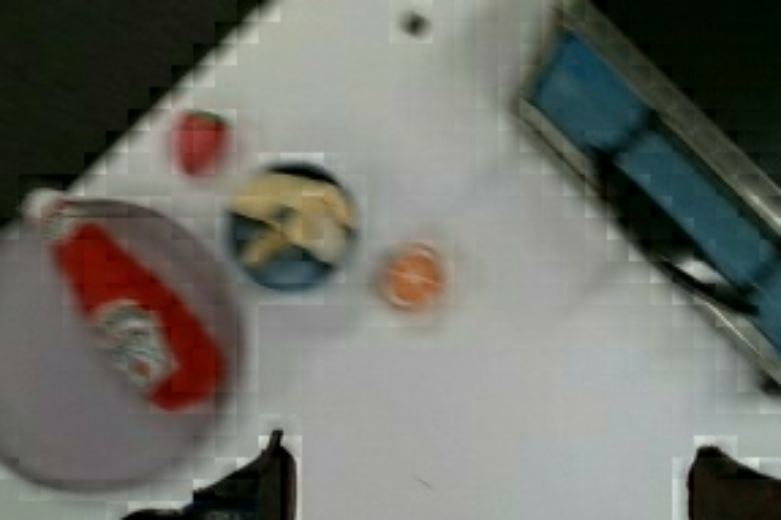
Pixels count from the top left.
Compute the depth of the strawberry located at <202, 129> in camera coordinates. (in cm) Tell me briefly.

The strawberry located at <202, 129> sits 63.6 cm from the camera.

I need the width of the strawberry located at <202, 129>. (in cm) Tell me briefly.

The estimated width of the strawberry located at <202, 129> is 3.9 cm.

